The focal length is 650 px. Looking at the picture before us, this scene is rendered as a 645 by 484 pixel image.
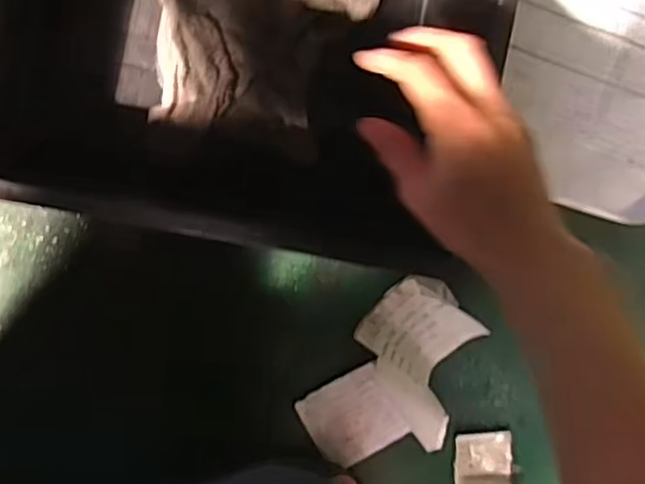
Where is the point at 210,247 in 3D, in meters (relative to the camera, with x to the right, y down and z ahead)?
(-0.094, 0.004, 0.528)

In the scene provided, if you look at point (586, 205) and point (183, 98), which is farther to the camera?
point (586, 205)

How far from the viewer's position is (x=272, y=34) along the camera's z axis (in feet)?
1.579

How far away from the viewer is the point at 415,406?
0.558 meters

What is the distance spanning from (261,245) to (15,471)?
25.5 centimetres

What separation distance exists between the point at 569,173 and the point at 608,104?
63 millimetres

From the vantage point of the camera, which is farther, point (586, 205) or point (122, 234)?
point (586, 205)

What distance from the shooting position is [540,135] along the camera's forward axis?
1.875ft

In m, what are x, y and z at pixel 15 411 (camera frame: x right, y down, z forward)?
(-0.236, 0.130, 0.476)

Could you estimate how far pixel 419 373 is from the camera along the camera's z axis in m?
0.561

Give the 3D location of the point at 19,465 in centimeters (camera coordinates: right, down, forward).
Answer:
(-23.0, 16.9, 47.3)

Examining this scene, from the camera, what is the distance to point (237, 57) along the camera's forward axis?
49.0cm

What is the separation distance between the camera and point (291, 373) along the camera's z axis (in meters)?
0.547

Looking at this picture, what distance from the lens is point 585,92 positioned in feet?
1.878

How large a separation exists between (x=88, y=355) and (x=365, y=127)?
0.953 ft

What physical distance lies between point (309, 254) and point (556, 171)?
214 millimetres

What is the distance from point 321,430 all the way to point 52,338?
23.2 centimetres

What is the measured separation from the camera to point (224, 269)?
0.531 meters

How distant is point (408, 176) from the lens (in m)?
0.356

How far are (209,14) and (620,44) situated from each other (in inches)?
13.21
